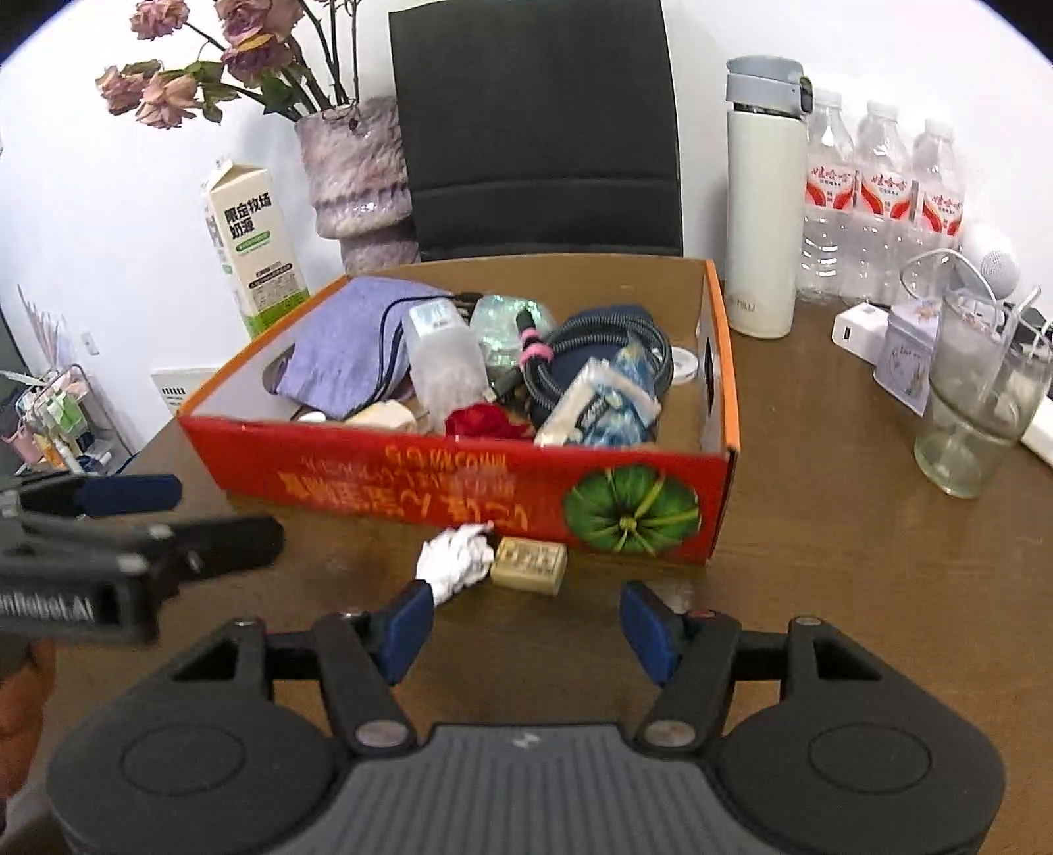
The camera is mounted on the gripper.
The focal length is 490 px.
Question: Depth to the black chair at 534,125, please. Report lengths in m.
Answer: 0.338 m.

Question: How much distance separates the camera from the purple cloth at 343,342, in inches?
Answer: 13.5 in.

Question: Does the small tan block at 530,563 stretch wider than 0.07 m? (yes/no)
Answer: No.

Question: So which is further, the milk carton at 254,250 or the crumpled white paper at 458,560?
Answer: The milk carton.

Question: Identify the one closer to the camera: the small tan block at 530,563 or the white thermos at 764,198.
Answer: The small tan block.

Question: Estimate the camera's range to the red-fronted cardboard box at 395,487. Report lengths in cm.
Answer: 23.3 cm.

